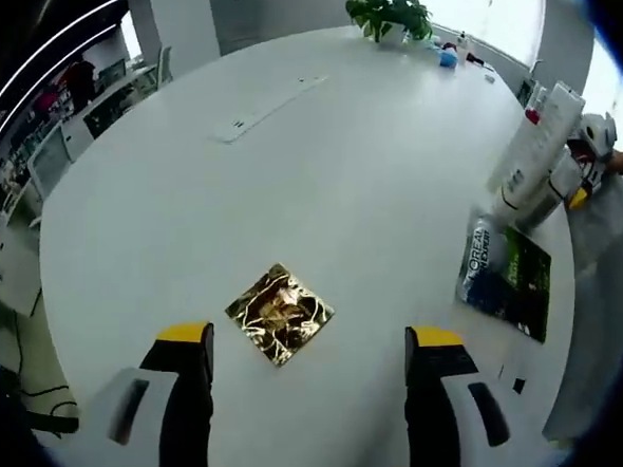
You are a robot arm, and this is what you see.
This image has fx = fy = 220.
How far off is the spot at pixel (394,338) from whoever took this picture? Roughly is fine.
Approx. 0.15 m
If I'm looking through this camera, how far away is the spot at pixel (136,296)? Roughly is fine.
Approx. 0.18 m
Estimate how far from the lens the spot at pixel (267,163) is. Roughly is fine.
Approx. 0.26 m
Please give distance of the spot at pixel (136,296) from the spot at pixel (328,246). Roughly is fine.
Approx. 0.21 m
which of the spot at pixel (440,171) and the spot at pixel (328,246) does the camera see from farther away
The spot at pixel (440,171)
What's the camera depth reading for the spot at pixel (264,285)? Roughly is fine.
Approx. 0.18 m
How far into the scene is the spot at pixel (322,210), counting from the camera? Roughly is fine.
Approx. 0.22 m
